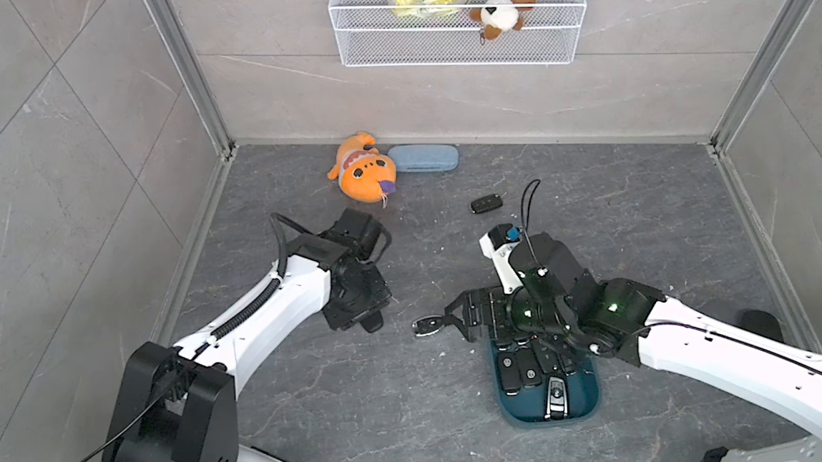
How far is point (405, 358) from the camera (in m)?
0.902
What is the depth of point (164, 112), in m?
1.053
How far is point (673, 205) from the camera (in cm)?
111.9
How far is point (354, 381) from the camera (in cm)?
88.3
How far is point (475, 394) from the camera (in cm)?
86.3
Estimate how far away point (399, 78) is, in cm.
113.8
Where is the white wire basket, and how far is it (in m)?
(374, 25), 0.899 m
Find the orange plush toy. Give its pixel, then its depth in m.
(365, 174), 1.067 m
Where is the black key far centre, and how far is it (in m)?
(491, 202), 1.100 m
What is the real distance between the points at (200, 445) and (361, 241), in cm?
33.1
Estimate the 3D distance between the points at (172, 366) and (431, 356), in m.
0.512
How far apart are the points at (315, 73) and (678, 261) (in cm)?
84.6
